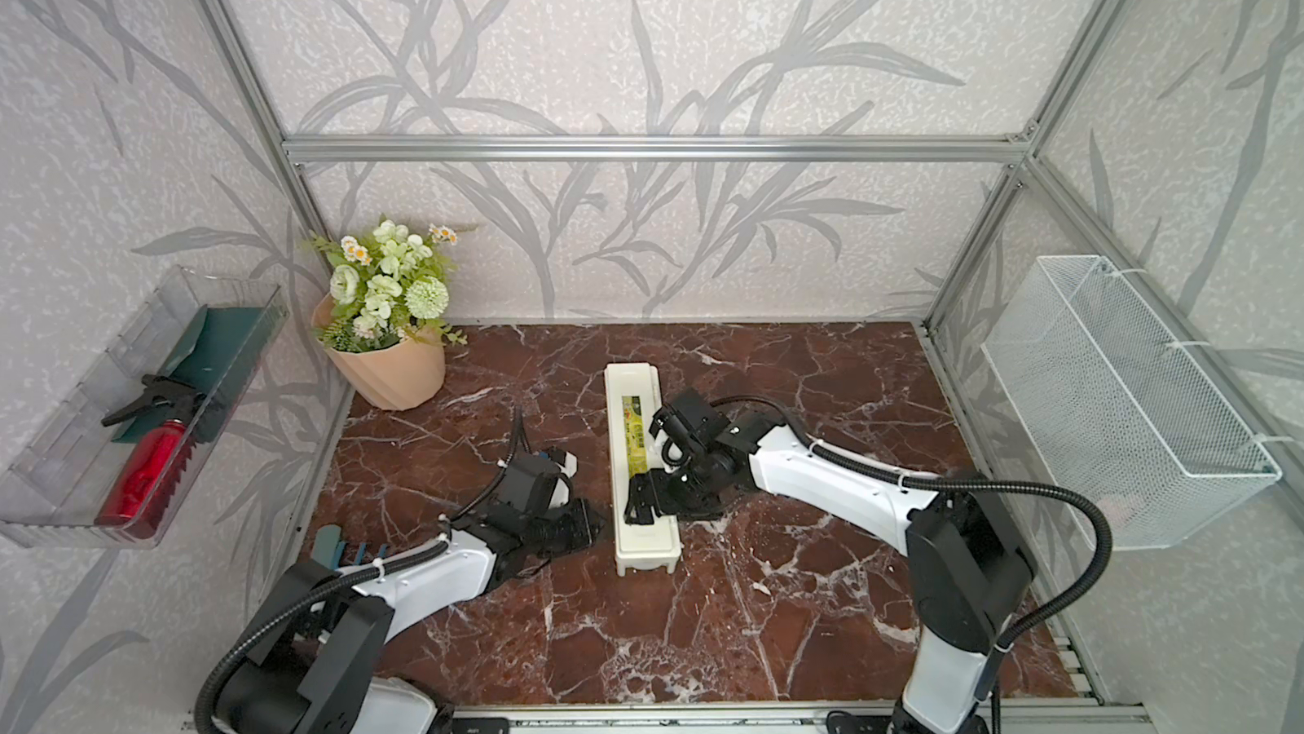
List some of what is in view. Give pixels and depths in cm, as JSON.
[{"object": "green white artificial flowers", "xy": [387, 289], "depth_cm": 88.0}, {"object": "terracotta flower pot", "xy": [409, 373], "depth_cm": 97.0}, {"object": "white wire mesh basket", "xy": [1143, 430], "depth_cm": 63.3}]
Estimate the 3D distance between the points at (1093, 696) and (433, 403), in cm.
110.3
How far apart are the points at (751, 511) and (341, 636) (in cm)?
67.0
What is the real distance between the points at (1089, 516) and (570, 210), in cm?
86.5
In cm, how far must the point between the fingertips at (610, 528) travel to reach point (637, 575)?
8.6
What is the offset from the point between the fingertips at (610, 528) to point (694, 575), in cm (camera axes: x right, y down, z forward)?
12.7, 7.3, 1.3
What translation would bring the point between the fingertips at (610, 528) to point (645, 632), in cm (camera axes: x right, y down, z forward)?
5.2, 13.6, -4.0
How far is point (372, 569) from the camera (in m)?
0.497
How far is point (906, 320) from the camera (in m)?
1.257
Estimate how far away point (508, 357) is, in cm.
117.8
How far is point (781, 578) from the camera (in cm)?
89.3
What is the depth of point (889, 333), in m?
1.220
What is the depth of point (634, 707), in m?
0.803
